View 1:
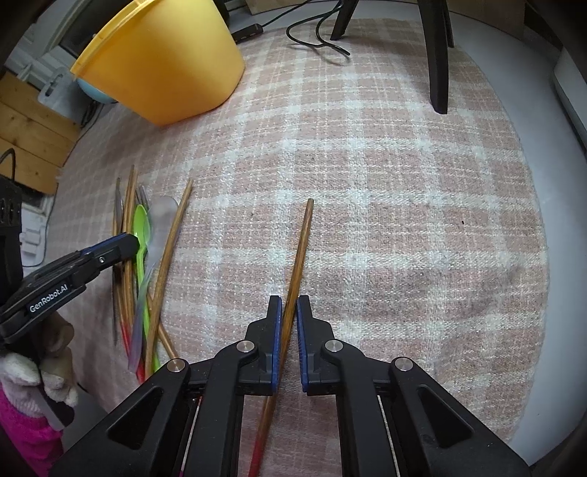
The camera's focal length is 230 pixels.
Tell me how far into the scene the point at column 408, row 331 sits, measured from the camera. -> ~0.107 m
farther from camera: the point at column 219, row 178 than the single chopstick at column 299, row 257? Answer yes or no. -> yes
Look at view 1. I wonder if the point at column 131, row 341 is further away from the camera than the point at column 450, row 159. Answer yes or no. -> yes
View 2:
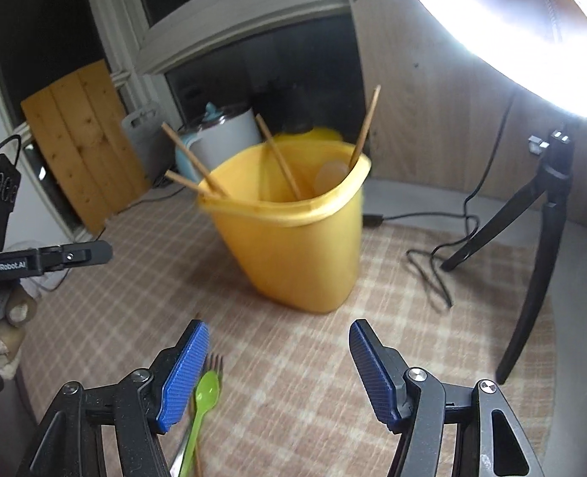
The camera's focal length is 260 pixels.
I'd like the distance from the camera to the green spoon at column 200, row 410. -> ~0.187 m
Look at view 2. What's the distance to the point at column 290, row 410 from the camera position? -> ~0.193 m
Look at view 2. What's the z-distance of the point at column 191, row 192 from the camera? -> ~0.581 m
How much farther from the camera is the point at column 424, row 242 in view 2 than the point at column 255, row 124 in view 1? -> 0.144 m
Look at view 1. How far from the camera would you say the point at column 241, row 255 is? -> ~0.146 m
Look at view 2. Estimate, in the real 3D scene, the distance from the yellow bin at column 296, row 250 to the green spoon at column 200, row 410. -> ~0.170 m
